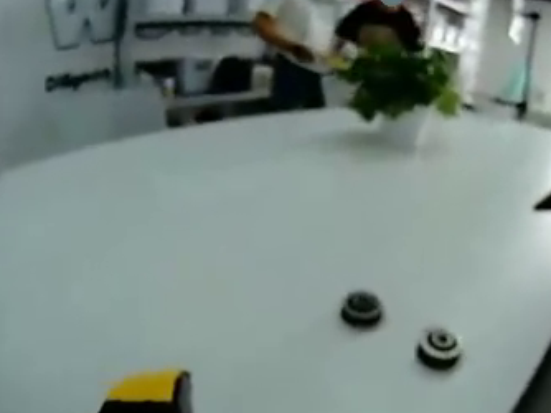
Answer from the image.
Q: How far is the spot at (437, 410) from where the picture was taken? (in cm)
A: Depth: 23.0 cm.
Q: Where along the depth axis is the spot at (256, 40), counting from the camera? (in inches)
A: Around 110.3 in.
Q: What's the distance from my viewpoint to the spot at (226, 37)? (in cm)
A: Roughly 265.6 cm from the viewpoint.
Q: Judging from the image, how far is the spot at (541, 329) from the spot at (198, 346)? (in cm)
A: Somewhere around 36.5 cm.
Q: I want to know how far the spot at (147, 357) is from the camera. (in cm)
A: Somewhere near 30.5 cm.
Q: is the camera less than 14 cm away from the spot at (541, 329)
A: no
